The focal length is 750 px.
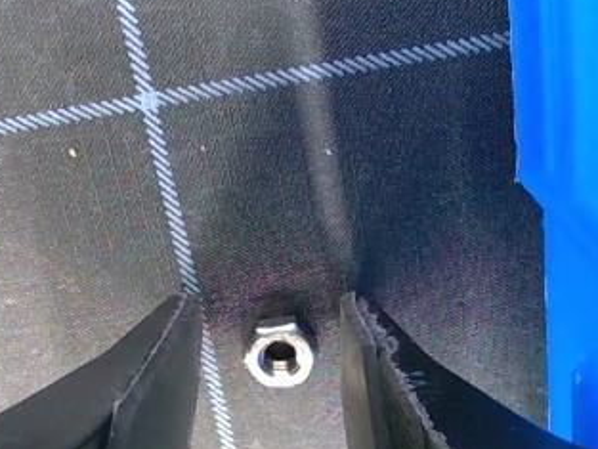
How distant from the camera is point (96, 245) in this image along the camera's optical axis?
0.477ft

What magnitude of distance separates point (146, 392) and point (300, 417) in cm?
7.2

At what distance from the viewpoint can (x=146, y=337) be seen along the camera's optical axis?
0.379ft

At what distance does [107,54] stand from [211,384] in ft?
0.230

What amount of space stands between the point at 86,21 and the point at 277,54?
34 mm

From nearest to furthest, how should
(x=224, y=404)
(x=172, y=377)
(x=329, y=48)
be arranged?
(x=172, y=377), (x=329, y=48), (x=224, y=404)

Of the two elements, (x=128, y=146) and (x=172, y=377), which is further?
(x=128, y=146)

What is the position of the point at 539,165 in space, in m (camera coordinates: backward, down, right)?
(-0.129, -0.010, 0.041)

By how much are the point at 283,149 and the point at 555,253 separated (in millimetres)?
53

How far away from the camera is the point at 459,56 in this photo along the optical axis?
135 millimetres

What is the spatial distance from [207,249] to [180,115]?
0.088ft

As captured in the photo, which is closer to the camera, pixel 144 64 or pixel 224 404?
pixel 144 64

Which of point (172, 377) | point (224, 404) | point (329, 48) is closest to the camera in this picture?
point (172, 377)

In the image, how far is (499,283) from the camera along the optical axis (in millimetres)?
150

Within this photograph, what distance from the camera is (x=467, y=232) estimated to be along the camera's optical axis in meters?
0.146

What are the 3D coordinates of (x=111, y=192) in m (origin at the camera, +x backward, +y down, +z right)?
(-0.142, -0.006, -0.036)

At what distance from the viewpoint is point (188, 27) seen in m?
0.132

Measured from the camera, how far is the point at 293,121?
13.8 cm

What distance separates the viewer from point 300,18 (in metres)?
0.132

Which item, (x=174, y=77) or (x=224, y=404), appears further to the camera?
(x=224, y=404)

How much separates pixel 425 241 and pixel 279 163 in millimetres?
32

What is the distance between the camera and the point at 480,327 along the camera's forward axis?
0.153m

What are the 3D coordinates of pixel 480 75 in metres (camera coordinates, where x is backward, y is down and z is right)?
(-0.136, -0.027, 0.033)
